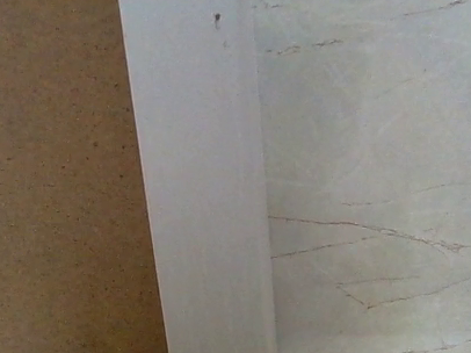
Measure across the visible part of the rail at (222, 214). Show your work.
Actual size: about 2.3 cm
Edge pixels: (149, 221), (266, 211)
Apparent size = sqrt((266 - 149)^2 + (221 - 211)^2) = 117 px
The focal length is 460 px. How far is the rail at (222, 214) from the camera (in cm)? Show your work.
Depth = focal length * actual size / apparent size = 460 * 2.3 / 117 = 9.0 cm
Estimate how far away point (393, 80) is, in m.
0.088
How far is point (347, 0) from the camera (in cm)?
8.6
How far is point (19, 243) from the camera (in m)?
0.107
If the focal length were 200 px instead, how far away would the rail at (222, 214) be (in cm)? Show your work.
Depth = focal length * actual size / apparent size = 200 * 2.3 / 117 = 3.9 cm
